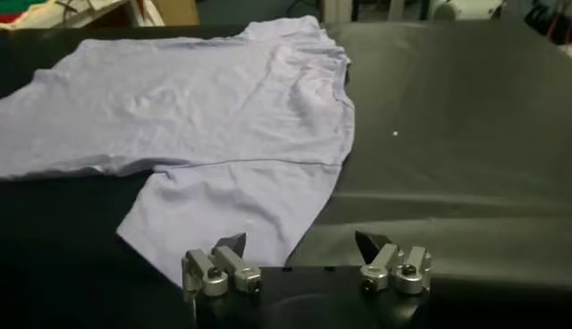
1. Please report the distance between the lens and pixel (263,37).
623 mm from the camera.
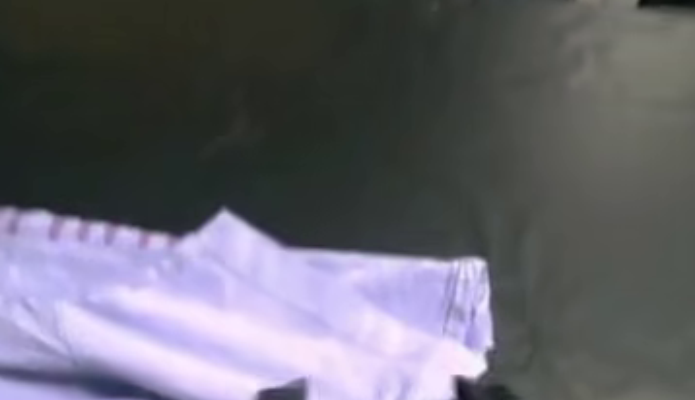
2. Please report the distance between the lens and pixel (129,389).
281 mm from the camera.
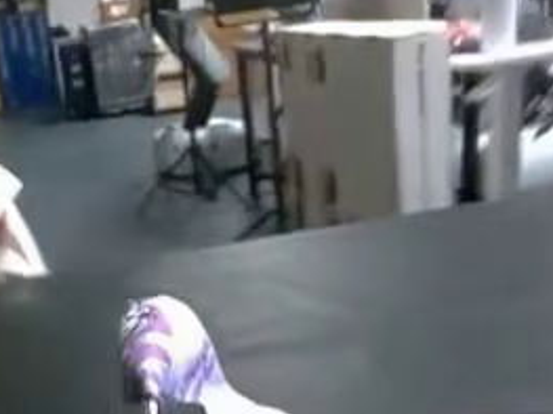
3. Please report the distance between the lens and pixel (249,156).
3646 mm from the camera.
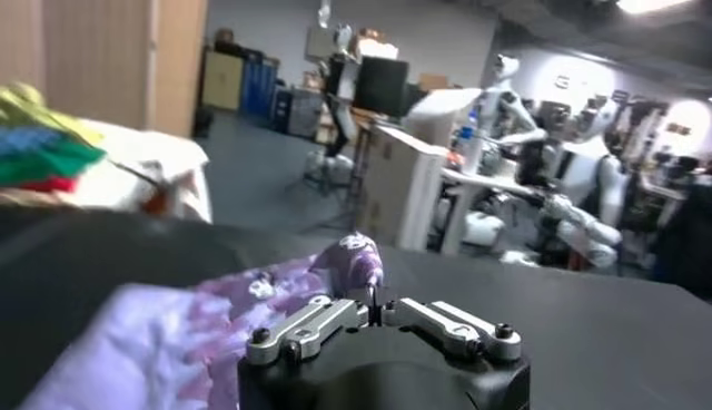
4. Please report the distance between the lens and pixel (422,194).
1400 mm from the camera.
